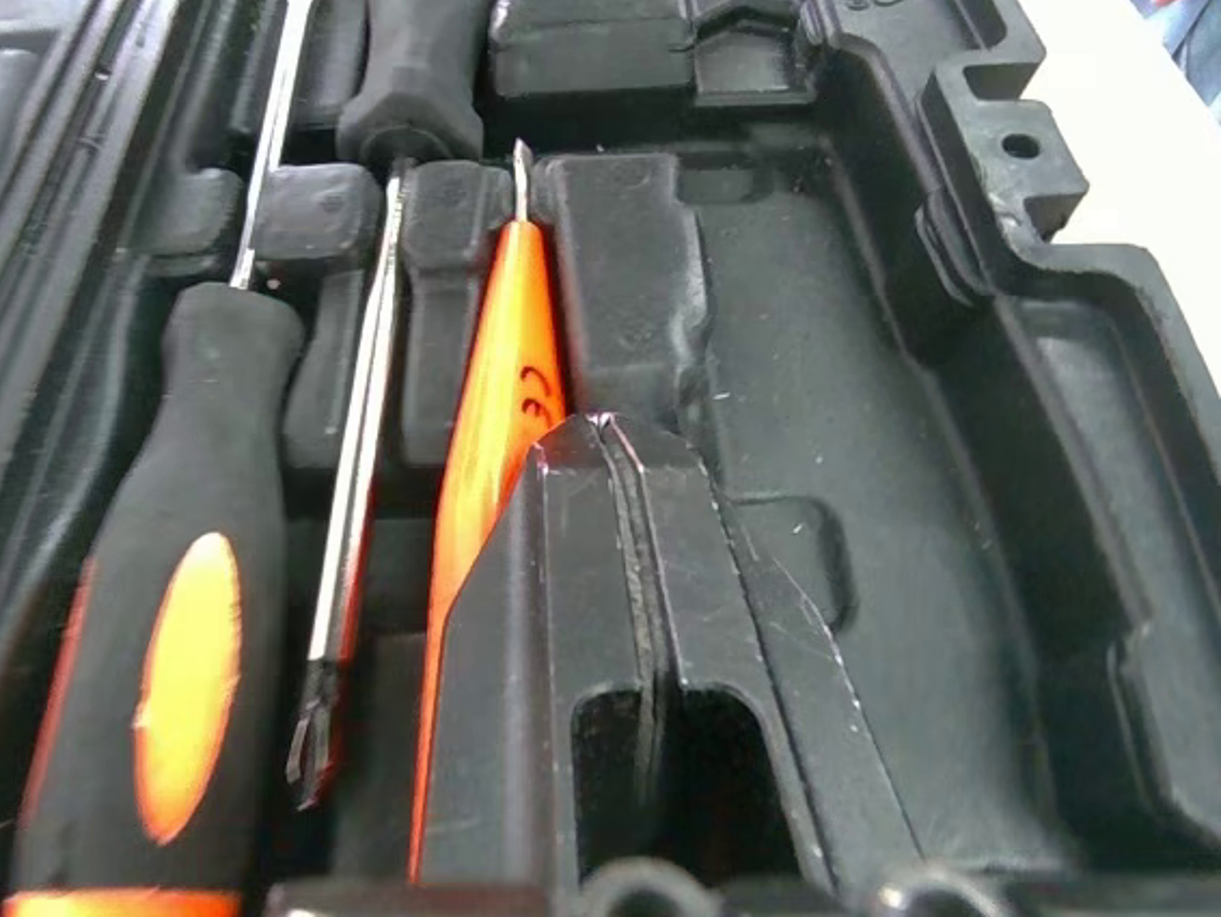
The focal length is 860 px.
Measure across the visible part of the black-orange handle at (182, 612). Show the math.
Actual span ≈ 2.3 cm
Edge pixels: (80, 594), (282, 630)
Span in pixels = √((282 − 80)² + (630 − 594)²) = 205 px
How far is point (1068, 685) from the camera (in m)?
0.090
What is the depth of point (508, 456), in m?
0.099
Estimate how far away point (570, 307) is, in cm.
11.4
